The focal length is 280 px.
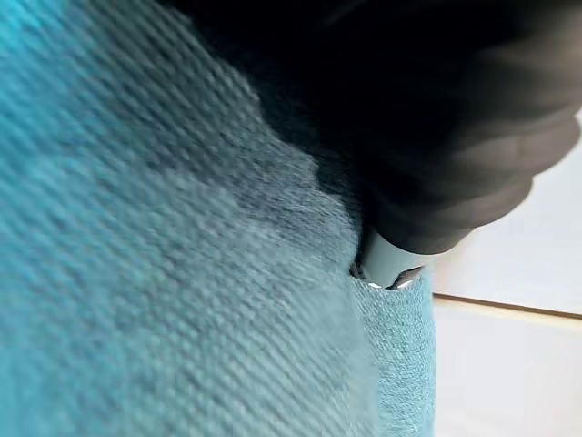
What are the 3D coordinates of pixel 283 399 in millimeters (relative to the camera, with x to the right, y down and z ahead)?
(-3, 38, 67)

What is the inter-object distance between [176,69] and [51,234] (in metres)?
0.032

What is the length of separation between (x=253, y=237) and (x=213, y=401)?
0.033 meters

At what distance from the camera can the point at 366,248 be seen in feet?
0.262

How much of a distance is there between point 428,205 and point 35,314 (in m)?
0.077

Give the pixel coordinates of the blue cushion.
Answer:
[182,273]

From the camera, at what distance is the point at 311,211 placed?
69 millimetres

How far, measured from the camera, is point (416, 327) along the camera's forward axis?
0.365 ft

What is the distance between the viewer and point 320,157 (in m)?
0.067

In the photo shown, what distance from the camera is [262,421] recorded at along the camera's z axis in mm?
62

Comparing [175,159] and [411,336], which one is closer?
[175,159]

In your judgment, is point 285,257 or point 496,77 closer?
point 496,77

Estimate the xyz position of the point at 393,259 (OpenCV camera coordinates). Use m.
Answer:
(0.027, 0.007, 0.080)

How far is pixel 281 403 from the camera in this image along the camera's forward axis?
0.066 m

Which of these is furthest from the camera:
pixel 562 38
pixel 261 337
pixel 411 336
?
pixel 411 336

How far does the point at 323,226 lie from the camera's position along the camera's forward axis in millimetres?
72

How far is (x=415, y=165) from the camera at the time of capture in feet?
0.210
